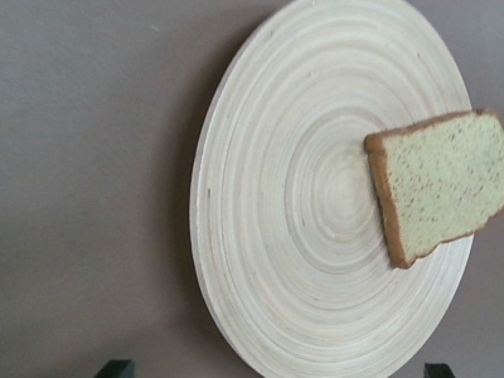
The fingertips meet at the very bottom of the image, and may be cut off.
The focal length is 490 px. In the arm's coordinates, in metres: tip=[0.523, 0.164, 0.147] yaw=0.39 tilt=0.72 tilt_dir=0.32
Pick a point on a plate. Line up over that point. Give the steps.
Plate: at (305, 296)
Spot straight below the gripper: (119, 274)
Gap right in the picture ≈ 0.124 m
Gap up in the picture ≈ -0.040 m
Picture right, in the arm's axes = (cos(yaw), sin(yaw)) = (cos(0.39), sin(0.39)) = (0.925, 0.380)
Picture up, in the arm's axes = (-sin(yaw), cos(yaw)) = (-0.380, 0.925)
Move = gap right * picture right + gap up * picture up = 0.124 * (0.925, 0.380) + (-0.040) * (-0.380, 0.925) = (0.130, 0.010) m
New position = tip + move = (0.523, 0.164) + (0.130, 0.010) = (0.653, 0.174) m
Length of the move = sqrt(0.130^2 + 0.010^2) = 0.130 m
Already lined up (within 0.02 m)? 0.130 >= 0.02, so no
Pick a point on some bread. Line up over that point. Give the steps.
Bread: at (440, 169)
Spot straight below the gripper: (119, 274)
Gap right in the picture ≈ 0.258 m
Gap up in the picture ≈ 0.042 m
Picture right, in the arm's axes = (cos(yaw), sin(yaw)) = (cos(0.39), sin(0.39)) = (0.925, 0.380)
Picture up, in the arm's axes = (-sin(yaw), cos(yaw)) = (-0.380, 0.925)
Move = gap right * picture right + gap up * picture up = 0.258 * (0.925, 0.380) + 0.042 * (-0.380, 0.925) = (0.223, 0.137) m
New position = tip + move = (0.523, 0.164) + (0.223, 0.137) = (0.746, 0.301) m
Length of the move = sqrt(0.223^2 + 0.137^2) = 0.262 m
Already lined up (within 0.02 m)? 0.262 >= 0.02, so no
